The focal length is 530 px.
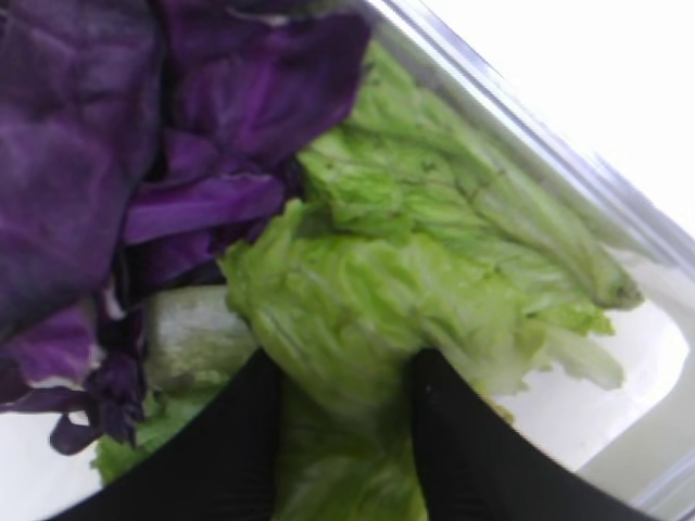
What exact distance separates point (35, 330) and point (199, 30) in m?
0.06

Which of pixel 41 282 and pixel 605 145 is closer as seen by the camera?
pixel 41 282

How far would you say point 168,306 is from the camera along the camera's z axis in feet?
0.39

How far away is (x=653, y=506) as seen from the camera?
14.6 centimetres

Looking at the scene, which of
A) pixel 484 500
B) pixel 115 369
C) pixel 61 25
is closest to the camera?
pixel 484 500

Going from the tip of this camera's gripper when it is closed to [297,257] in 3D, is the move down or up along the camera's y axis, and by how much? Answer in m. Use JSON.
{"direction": "up", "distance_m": 0.030}

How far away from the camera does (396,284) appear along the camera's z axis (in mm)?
100

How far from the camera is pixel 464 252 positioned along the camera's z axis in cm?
10.3

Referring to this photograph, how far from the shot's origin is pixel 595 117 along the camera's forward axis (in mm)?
119

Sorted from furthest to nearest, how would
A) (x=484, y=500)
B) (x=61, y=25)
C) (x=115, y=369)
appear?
(x=115, y=369)
(x=61, y=25)
(x=484, y=500)

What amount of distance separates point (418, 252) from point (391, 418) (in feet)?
0.12

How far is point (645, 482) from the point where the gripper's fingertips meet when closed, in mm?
81

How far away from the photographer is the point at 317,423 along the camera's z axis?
11.1 cm

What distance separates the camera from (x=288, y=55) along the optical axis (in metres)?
0.09

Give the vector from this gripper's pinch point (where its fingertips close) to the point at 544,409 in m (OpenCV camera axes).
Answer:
(0.050, 0.010, 0.019)

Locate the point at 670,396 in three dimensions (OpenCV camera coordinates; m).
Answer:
(0.081, 0.039, 0.136)

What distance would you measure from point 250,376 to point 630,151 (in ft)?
0.32

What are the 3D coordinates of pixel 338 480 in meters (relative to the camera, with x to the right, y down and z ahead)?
(-0.003, 0.049, 0.111)

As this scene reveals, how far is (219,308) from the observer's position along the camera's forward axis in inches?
4.75

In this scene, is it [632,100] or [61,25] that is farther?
[632,100]

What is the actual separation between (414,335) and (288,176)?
4.0 centimetres

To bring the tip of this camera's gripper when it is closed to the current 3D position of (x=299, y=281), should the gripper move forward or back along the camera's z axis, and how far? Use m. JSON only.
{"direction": "back", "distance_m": 0.017}

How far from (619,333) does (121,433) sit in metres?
0.12

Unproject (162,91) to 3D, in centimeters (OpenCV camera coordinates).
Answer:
(-3.5, -2.8, 9.8)

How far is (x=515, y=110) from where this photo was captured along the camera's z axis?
3.51 inches

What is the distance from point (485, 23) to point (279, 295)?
2.81 inches
